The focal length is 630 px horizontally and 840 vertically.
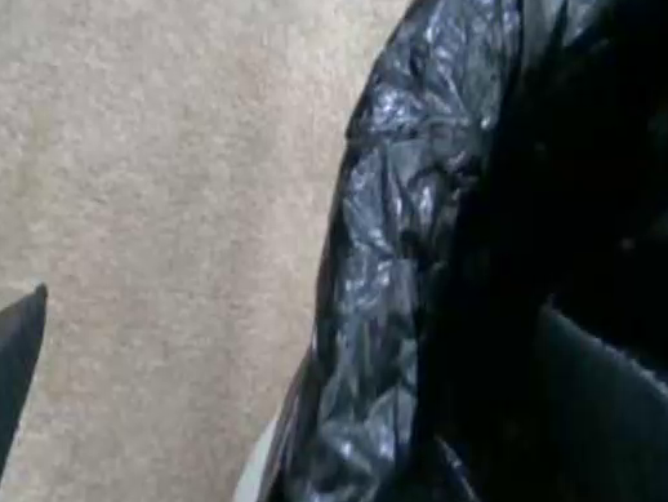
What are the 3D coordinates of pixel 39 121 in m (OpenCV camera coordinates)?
(-0.175, -0.058, 0.360)

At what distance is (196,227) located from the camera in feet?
1.23

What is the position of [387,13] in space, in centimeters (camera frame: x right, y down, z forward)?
(3.4, -12.0, 45.0)

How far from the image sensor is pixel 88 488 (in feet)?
1.05

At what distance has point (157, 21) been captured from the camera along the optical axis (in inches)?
15.68

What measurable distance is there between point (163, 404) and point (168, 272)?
0.06m

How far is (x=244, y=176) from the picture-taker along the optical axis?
392 millimetres

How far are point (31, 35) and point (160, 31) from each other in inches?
3.10

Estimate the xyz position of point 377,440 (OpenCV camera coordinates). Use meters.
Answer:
(0.007, 0.022, 0.100)

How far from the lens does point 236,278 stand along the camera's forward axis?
1.227ft

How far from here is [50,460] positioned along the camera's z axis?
317 mm

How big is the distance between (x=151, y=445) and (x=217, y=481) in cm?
4.0

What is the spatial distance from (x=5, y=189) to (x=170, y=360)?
12.1 cm

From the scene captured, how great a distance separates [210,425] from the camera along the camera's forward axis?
0.35 metres

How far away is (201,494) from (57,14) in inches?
9.31

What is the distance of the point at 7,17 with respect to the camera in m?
0.37

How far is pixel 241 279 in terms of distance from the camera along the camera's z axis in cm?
37.5

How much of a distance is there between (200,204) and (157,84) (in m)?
0.06
